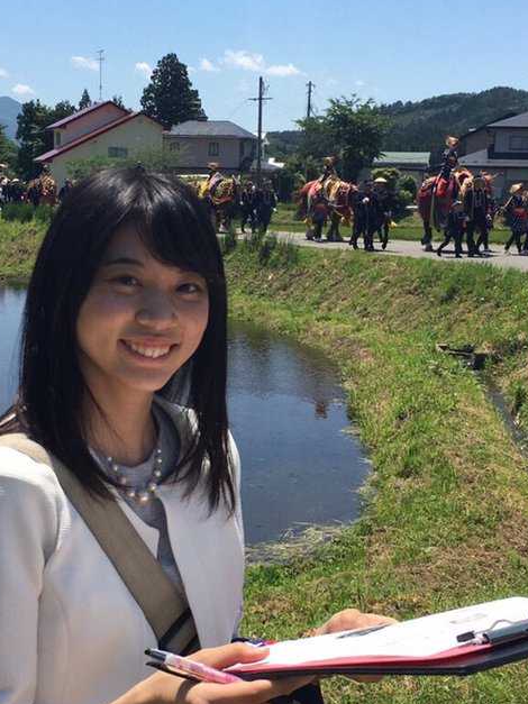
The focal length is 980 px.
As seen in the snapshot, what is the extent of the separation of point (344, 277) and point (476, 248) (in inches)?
115

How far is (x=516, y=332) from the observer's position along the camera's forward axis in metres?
14.1

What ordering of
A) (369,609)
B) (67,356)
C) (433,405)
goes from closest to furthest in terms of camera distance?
(67,356) → (369,609) → (433,405)

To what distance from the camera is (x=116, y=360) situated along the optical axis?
4.97 ft

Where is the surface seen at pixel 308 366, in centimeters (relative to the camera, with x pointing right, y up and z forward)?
(69, -23, 1544)

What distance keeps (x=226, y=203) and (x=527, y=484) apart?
59.6 feet

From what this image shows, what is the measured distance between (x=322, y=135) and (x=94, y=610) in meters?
53.6

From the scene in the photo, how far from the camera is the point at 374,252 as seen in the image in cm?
2101

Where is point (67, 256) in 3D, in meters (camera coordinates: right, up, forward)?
(-0.30, 0.15, 1.51)

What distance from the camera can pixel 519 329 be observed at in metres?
14.1

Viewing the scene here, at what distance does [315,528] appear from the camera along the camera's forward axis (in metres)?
8.30

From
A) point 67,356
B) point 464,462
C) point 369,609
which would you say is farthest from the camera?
point 464,462

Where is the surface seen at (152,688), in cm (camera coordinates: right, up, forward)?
(-14, -42, 122)

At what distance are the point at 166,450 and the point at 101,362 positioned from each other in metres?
0.22

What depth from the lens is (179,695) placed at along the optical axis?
121 centimetres

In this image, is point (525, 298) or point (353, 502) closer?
point (353, 502)

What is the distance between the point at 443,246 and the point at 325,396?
8.30 meters

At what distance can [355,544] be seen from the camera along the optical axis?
7.78 metres

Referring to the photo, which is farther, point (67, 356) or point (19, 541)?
point (67, 356)

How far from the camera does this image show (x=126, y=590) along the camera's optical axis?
4.42 feet

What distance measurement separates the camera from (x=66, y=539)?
4.23ft

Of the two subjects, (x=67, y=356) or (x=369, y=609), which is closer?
(x=67, y=356)

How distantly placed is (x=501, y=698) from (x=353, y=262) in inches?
655
